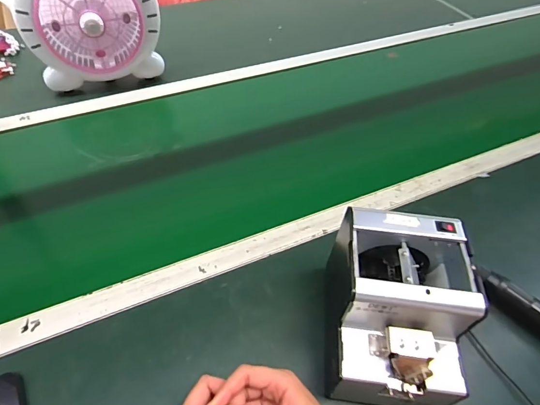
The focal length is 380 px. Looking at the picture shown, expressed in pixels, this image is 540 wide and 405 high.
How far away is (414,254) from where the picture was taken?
0.45 m

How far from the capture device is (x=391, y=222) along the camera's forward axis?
41.1 cm

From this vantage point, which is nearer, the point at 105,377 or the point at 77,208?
the point at 105,377

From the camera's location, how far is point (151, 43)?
77.2 centimetres

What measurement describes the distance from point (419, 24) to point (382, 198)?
2.595 ft

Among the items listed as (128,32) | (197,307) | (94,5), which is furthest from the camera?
(128,32)

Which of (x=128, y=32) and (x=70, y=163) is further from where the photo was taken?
(x=70, y=163)

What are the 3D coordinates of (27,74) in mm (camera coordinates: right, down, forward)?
(-541, -285, 824)

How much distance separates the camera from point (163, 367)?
0.44 meters

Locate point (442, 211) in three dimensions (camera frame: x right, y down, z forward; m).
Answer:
(0.285, 0.015, 0.630)

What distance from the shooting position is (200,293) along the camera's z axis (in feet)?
1.64

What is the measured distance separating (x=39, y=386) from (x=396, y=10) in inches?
50.53

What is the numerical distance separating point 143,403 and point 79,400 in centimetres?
7.2

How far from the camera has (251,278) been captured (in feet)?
1.72

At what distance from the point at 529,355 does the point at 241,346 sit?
0.36m

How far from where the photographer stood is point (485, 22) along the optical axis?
1.10 metres

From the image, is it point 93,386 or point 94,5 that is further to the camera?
point 94,5

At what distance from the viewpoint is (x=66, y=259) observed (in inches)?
39.46

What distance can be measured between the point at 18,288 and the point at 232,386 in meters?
0.82

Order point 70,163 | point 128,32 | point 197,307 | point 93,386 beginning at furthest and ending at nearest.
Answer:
point 70,163
point 128,32
point 197,307
point 93,386

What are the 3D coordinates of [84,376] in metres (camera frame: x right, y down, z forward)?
(-0.216, 0.202, 0.427)

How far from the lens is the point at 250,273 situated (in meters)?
0.53

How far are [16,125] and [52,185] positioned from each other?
264 millimetres
